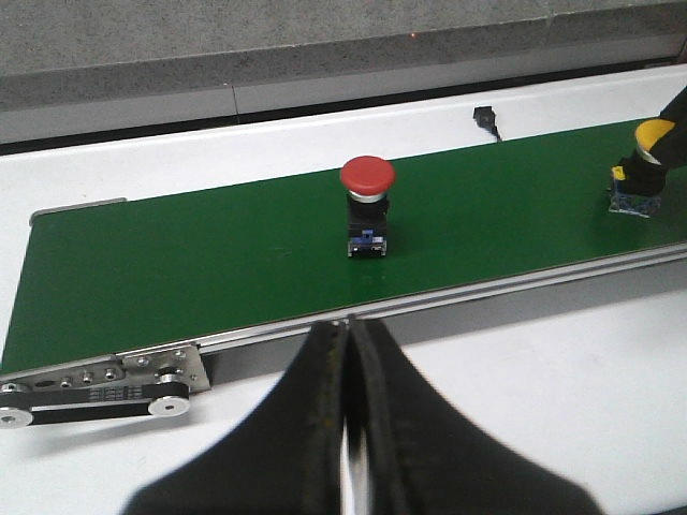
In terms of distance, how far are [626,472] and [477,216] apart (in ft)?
0.69

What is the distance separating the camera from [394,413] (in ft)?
0.25

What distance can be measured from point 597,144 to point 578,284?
13.1 centimetres

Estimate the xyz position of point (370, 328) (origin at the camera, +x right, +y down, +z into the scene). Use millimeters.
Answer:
(6, 20, 110)

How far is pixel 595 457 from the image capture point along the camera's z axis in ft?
1.22

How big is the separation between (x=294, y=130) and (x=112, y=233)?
0.871 ft

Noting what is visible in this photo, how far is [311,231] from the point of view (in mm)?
427

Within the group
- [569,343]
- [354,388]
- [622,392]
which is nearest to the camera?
[354,388]

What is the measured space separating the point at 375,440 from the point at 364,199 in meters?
0.29

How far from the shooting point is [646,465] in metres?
0.37

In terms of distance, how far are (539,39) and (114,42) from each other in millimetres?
482

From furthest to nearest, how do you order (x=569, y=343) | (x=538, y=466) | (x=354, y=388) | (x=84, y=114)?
1. (x=84, y=114)
2. (x=569, y=343)
3. (x=354, y=388)
4. (x=538, y=466)

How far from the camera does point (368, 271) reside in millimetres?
398

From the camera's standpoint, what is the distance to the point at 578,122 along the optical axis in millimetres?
627

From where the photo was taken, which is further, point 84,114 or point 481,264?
point 84,114

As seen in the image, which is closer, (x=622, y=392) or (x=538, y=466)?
(x=538, y=466)

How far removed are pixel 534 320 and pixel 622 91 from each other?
38.4 cm

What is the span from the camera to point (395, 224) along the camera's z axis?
0.43 meters

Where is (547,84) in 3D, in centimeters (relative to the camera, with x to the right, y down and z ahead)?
(26.2, -19.2, 68.1)

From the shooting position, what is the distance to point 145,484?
1.161ft

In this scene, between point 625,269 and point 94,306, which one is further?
point 625,269

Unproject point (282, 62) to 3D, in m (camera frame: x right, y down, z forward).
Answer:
(-0.068, -0.189, 0.583)

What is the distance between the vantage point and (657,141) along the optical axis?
0.37 m
